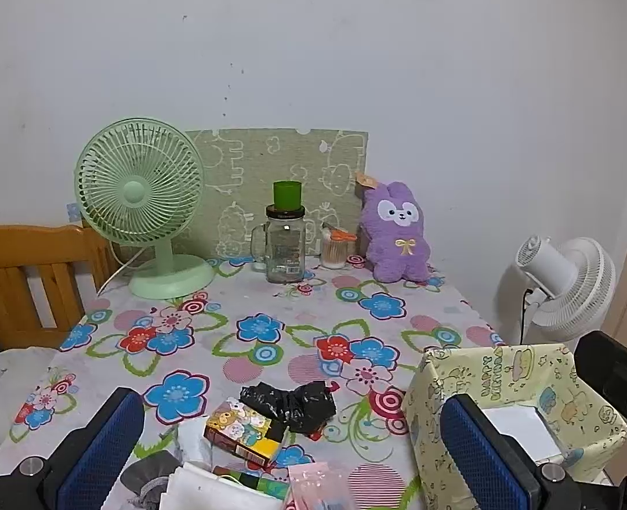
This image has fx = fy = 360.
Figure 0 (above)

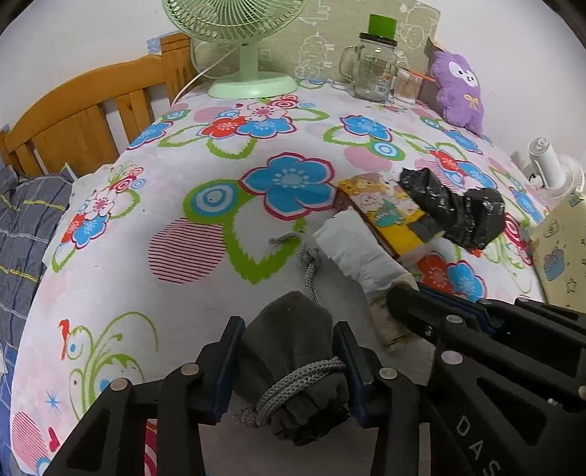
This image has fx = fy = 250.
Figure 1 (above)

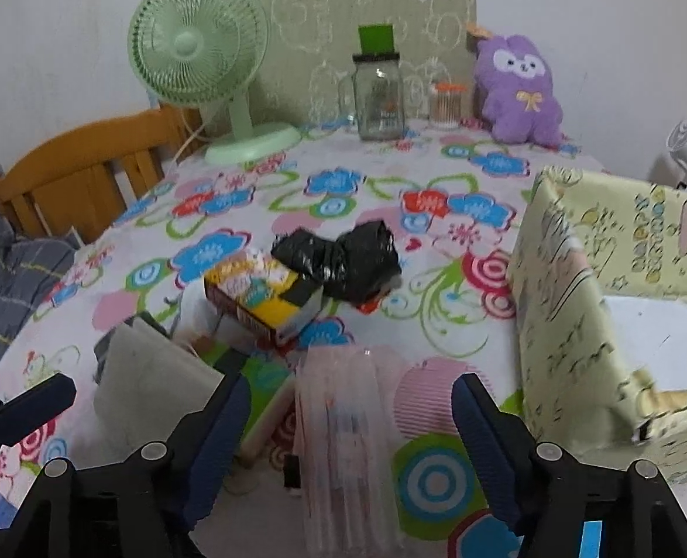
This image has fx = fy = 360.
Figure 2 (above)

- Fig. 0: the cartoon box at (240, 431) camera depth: 303 mm
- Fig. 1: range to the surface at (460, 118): 391 mm
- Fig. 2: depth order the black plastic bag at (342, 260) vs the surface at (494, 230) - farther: The surface at (494, 230)
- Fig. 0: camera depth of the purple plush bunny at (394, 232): 698 mm
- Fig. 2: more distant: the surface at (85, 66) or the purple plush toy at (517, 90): The surface at (85, 66)
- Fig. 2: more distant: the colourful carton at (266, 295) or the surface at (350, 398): The colourful carton at (266, 295)
